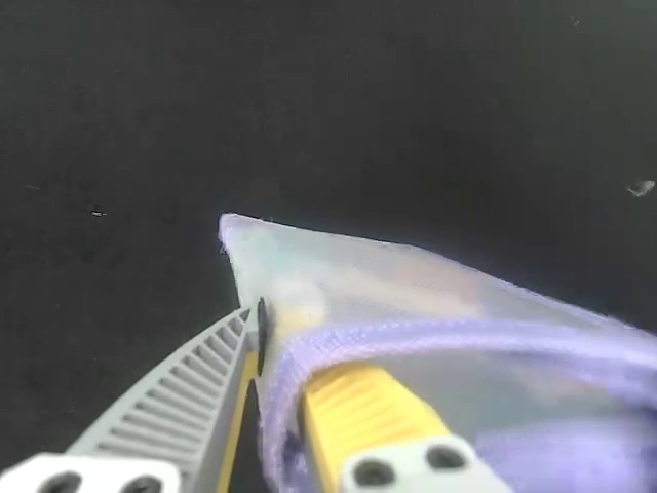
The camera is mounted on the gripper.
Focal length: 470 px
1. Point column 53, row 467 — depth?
71 mm.
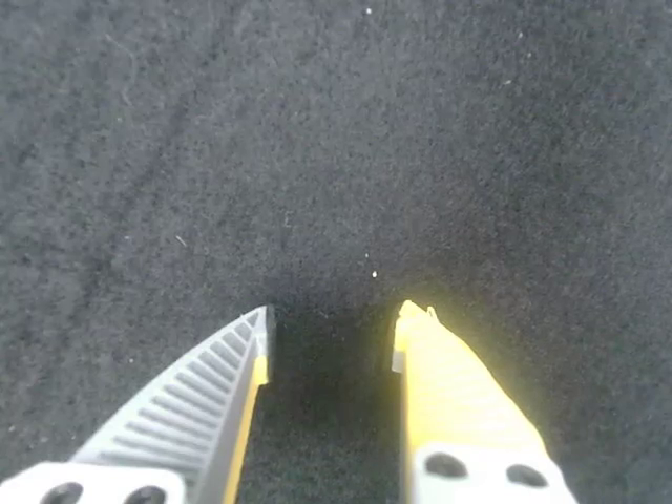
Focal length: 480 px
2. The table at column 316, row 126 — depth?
134 mm.
